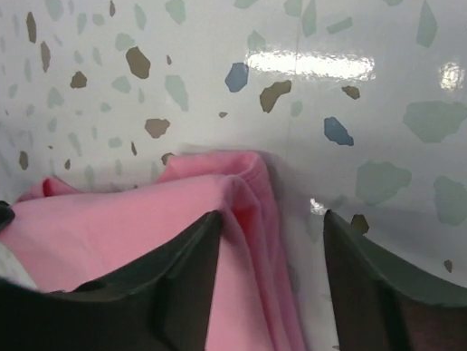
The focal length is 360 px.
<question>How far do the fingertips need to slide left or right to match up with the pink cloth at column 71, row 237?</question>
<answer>left 123 millimeters</answer>
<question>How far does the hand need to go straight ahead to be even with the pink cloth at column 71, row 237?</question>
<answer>28 millimeters</answer>
